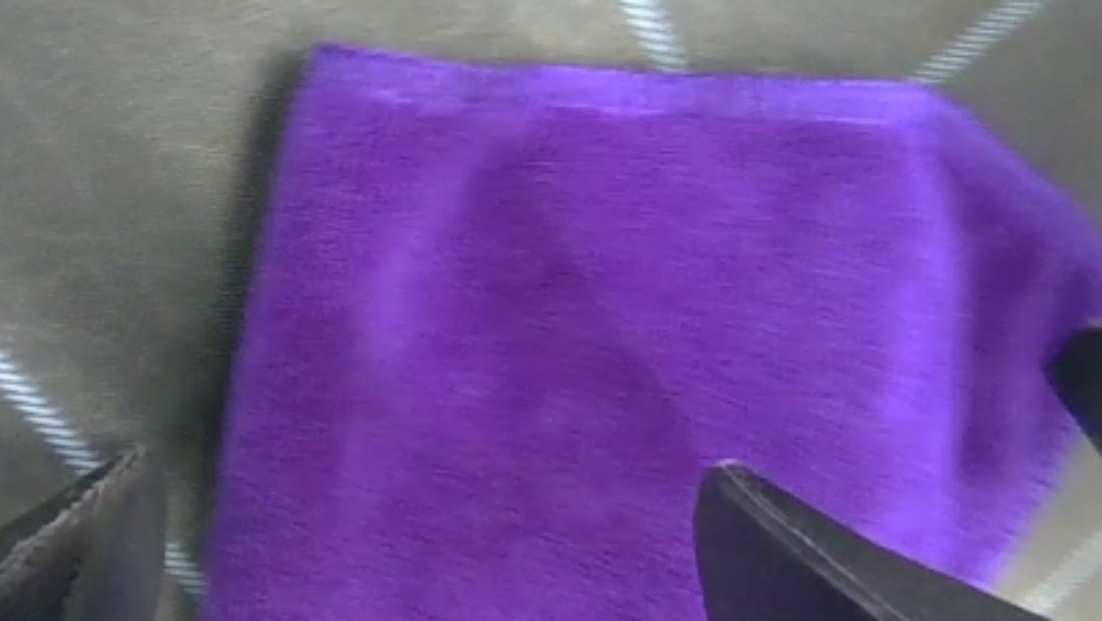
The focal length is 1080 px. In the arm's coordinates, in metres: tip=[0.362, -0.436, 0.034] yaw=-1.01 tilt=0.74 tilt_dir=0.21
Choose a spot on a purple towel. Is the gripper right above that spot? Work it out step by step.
Purple towel: at (551, 292)
Spot straight below the gripper: (411, 469)
Gap right in the image ≈ 0.021 m
Gap up in the image ≈ 0.026 m
Image right, in the arm's axes = (cos(yaw), sin(yaw)) = (cos(-1.01), sin(-1.01)) = (0.532, -0.847)
Image up, in the arm's axes = (-sin(yaw), cos(yaw)) = (0.847, 0.532)
Move = gap right × image right + gap up × image up = 0.021 × (0.532, -0.847) + 0.026 × (0.847, 0.532) = (0.033, -0.004) m
New position = tip + move = (0.362, -0.436) + (0.033, -0.004) = (0.395, -0.440) m
Distance to move = √(0.033² + (-0.004)²) = 0.033 m
Lined up (within 0.02 m)? 0.033 ≥ 0.02, so no
